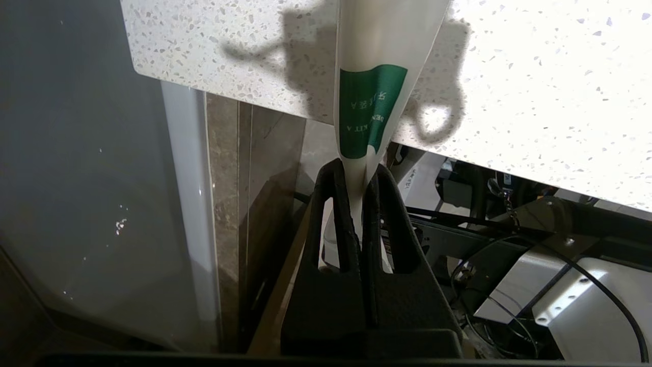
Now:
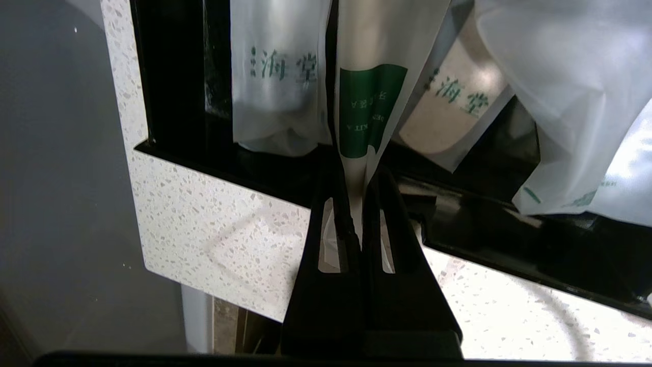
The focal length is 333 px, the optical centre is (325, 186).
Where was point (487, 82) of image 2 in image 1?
out of view
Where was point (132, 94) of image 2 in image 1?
out of view
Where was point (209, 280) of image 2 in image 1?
[202, 67]
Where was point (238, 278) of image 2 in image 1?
[232, 54]
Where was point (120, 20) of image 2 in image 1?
out of view
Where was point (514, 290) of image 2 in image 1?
out of view
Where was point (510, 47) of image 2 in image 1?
out of view
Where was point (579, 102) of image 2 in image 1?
out of view
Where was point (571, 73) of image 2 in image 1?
out of view
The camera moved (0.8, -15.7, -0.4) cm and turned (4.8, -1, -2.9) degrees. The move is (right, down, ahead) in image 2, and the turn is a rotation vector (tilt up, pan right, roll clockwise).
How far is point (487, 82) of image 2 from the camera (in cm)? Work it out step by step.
Same point in image 1: out of view, so can't triangulate
Depth by eye ≈ 12.5 cm
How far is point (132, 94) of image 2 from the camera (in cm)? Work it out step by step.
Same point in image 1: out of view, so can't triangulate
Depth by eye ≈ 19.8 cm
